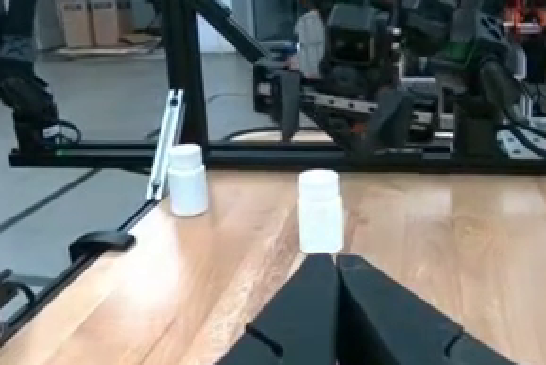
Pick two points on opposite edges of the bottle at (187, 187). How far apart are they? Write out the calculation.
Real size ≈ 7.5 cm
Edges: (187, 144), (187, 216)
Size in the image = 216 − 144 = 72 px
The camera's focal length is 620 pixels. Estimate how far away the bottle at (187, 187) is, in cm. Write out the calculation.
Depth = focal length × real size ÷ size in the image = 620 × 7.5 ÷ 72 = 64.6 cm
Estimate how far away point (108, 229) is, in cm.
60.8
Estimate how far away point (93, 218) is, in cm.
278.6
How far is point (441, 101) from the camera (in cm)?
74.4
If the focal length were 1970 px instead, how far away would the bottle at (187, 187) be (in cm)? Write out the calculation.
Depth = focal length × real size ÷ size in the image = 1970 × 7.5 ÷ 72 = 205.2 cm
